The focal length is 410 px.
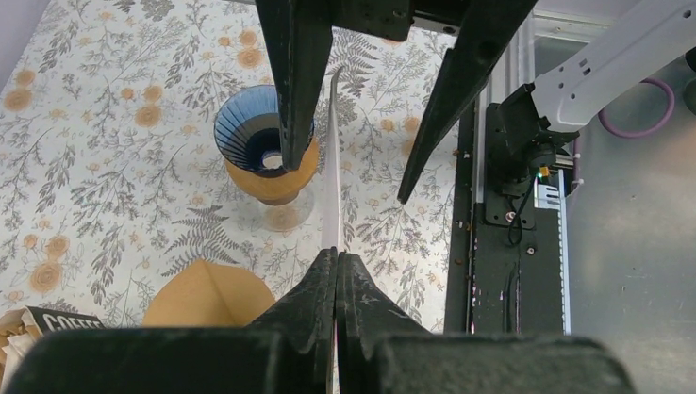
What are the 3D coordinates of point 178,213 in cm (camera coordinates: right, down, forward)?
(-23.5, 2.3, 56.1)

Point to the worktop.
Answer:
[88,123]

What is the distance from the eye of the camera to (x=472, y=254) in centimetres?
55.5

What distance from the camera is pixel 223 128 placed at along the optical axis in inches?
15.65

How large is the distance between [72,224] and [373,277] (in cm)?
41.8

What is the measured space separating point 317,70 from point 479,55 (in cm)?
7.8

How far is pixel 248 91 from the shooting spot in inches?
16.03

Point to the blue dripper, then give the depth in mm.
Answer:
[257,132], 444 mm

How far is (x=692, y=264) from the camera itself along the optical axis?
0.56 m

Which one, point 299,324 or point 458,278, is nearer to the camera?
point 299,324

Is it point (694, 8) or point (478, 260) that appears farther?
point (478, 260)

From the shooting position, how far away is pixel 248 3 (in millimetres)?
707

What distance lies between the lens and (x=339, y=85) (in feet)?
2.13

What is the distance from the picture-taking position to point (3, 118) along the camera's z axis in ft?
1.99

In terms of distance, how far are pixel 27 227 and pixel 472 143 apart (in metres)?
0.64

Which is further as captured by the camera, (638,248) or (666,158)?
(666,158)

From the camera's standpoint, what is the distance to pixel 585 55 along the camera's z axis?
410 millimetres

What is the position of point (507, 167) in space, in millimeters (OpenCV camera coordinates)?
(222, -41, 565)

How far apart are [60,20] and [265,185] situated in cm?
54.8
